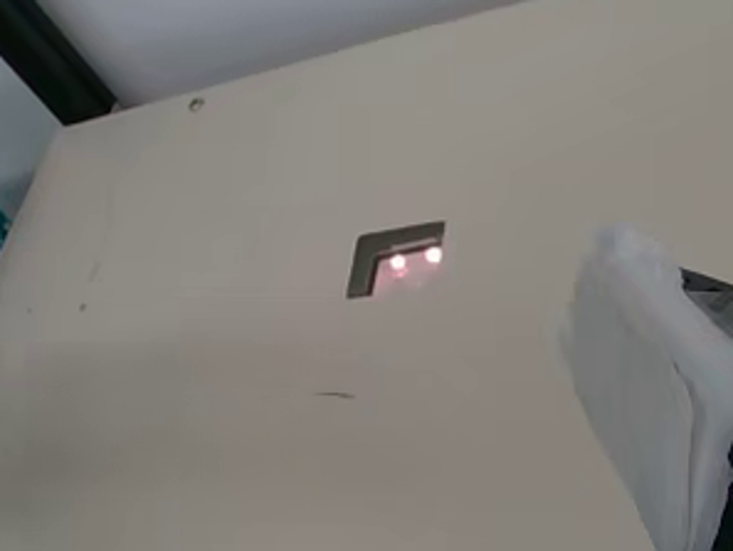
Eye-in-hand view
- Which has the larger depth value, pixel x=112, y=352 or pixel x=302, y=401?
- pixel x=112, y=352
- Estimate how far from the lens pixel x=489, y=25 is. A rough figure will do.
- about 71 cm
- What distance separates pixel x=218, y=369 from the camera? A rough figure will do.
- about 63 cm
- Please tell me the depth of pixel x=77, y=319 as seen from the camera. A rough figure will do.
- about 73 cm
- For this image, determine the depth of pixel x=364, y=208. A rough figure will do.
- about 66 cm
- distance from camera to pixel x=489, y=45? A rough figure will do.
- about 70 cm
